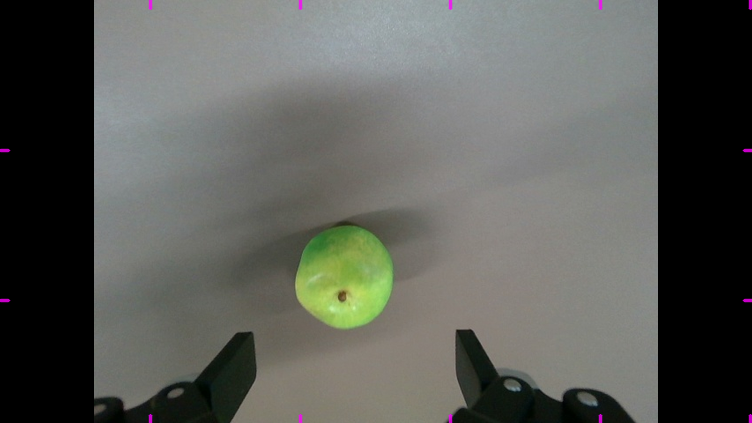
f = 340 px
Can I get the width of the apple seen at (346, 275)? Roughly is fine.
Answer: Measured across, the apple seen at (346, 275) comes to 8 cm.
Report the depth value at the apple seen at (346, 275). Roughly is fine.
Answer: The photo places the apple seen at (346, 275) at a depth of 26 cm.
